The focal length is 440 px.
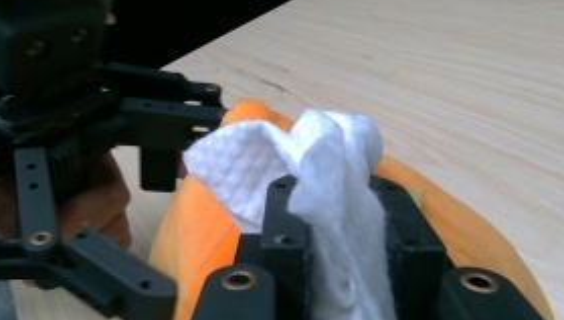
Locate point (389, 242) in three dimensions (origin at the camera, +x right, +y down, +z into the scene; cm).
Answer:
(2.0, 1.5, 8.1)

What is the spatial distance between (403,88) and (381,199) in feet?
0.940

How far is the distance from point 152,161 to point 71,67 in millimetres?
53

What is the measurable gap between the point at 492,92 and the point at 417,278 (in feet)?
0.944

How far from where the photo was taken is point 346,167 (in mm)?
89

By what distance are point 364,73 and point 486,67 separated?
0.099 meters

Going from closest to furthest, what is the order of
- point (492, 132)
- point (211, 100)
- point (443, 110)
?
point (211, 100), point (492, 132), point (443, 110)

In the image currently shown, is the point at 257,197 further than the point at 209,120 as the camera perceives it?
No

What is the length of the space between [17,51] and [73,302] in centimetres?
16.9

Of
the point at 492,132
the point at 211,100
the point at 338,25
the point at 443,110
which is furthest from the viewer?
the point at 338,25

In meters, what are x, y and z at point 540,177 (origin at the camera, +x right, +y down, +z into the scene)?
(0.146, 0.010, 0.245)

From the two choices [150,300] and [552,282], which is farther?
[552,282]

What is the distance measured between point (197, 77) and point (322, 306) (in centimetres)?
43.9

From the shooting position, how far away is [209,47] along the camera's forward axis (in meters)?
0.556

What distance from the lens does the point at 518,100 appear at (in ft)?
0.999

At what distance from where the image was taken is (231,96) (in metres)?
0.430

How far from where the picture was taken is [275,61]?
1.535 feet

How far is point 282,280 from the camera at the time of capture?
2.89 inches

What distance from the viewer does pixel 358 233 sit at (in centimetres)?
8.1

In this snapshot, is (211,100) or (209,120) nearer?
(209,120)

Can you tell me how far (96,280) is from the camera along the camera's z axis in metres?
0.129

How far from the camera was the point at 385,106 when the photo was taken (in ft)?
1.130

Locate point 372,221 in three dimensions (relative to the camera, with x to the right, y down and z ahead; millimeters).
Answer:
(18, 12, 84)
